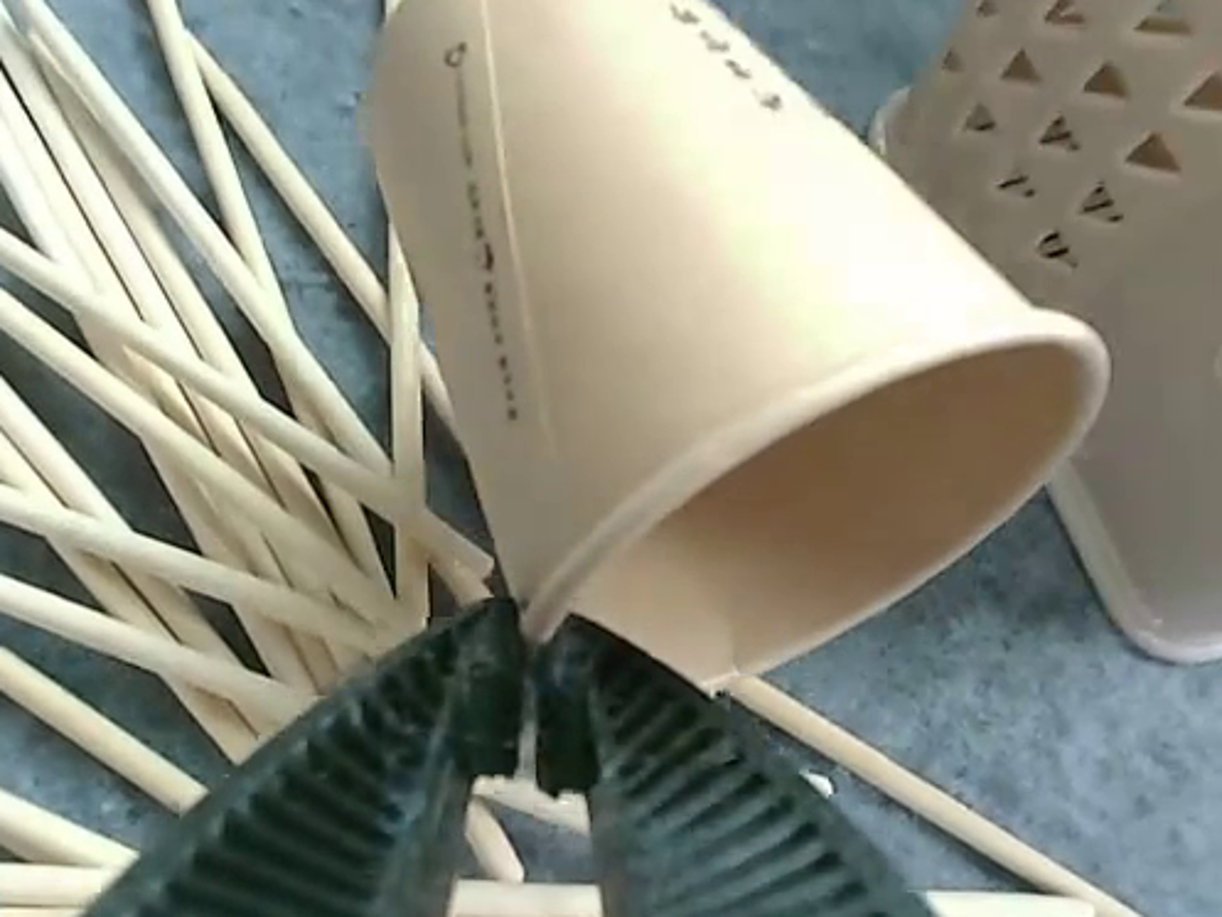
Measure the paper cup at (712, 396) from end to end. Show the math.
Physical size ≈ 10.0 cm
Endpoints: (367, 95), (924, 580)
Size in the image = √((924 − 367)² + (580 − 95)²) = 739 px
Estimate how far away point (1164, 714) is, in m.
0.228
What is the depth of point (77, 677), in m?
0.191
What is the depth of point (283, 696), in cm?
18.9
